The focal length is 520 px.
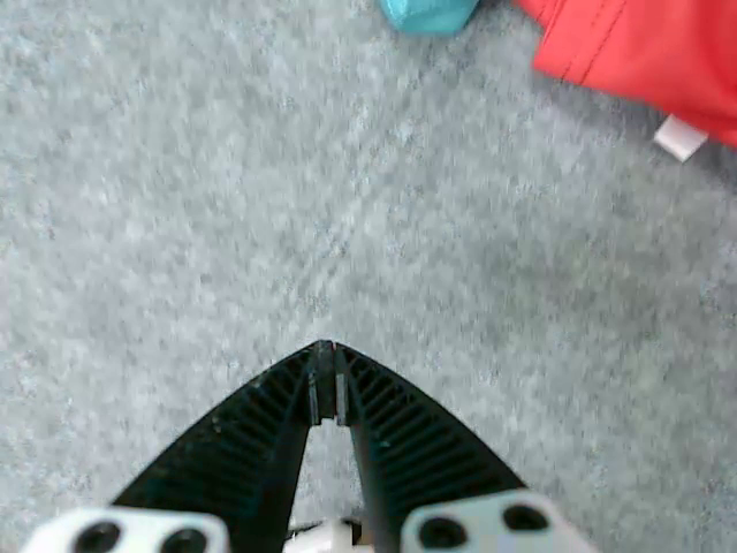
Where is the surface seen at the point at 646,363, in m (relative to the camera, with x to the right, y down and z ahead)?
(0.115, 0.036, 0.208)

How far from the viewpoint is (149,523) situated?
73 mm

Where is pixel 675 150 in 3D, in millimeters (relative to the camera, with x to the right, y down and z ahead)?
(117, -44, 192)

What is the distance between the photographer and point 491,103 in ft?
0.62

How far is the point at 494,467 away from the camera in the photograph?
8.8cm

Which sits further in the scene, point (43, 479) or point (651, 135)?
point (43, 479)

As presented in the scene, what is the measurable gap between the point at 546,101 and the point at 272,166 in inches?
4.03

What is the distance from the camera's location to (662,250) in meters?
0.20

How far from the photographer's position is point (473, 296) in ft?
0.67

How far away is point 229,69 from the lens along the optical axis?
19.0 cm

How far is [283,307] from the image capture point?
0.21 metres

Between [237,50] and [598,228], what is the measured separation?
14.8cm

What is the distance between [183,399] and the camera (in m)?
0.22

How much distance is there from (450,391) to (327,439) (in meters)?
0.05

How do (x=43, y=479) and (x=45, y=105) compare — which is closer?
(x=45, y=105)

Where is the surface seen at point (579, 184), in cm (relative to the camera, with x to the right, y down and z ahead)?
(8.3, -3.2, 19.5)

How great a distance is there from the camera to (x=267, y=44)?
0.615ft

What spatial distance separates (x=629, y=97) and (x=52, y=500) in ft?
0.91

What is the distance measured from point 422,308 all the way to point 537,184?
0.06 meters

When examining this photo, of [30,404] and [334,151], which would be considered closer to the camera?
[334,151]

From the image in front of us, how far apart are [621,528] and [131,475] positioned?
21.0 cm
